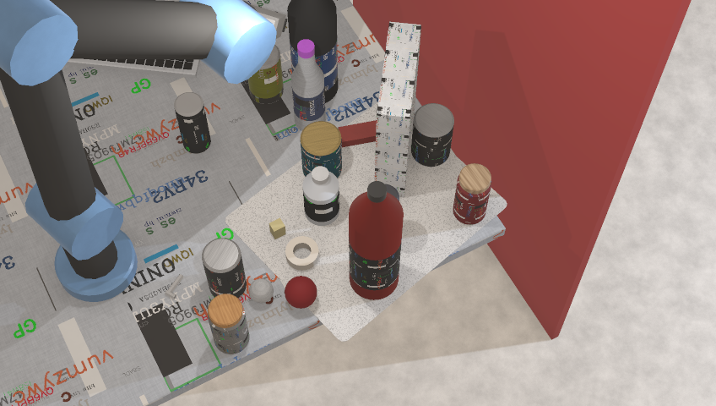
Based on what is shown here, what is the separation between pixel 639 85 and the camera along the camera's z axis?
1904 mm

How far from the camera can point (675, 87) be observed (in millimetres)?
3175

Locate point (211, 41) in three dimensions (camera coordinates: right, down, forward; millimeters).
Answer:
(-209, -231, 1638)

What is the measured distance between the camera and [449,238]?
2.08 m

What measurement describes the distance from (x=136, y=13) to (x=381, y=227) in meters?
0.51

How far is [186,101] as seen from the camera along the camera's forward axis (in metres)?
2.06

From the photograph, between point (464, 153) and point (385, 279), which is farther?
point (464, 153)

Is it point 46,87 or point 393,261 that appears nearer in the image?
point 46,87

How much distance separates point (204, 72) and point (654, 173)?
1.35m

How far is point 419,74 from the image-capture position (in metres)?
2.86

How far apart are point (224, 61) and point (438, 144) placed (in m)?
0.57

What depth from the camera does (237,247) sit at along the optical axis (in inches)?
76.08

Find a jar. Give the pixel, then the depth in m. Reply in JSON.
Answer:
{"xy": [472, 194], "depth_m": 1.997}

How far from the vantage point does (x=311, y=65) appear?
6.673ft

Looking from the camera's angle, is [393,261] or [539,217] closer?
[393,261]

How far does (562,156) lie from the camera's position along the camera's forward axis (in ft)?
7.53

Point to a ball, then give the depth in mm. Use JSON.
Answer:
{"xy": [301, 292], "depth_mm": 1965}

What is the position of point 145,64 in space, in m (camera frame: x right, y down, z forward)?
(-0.417, -0.271, 2.249)

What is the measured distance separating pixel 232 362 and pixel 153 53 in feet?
1.99
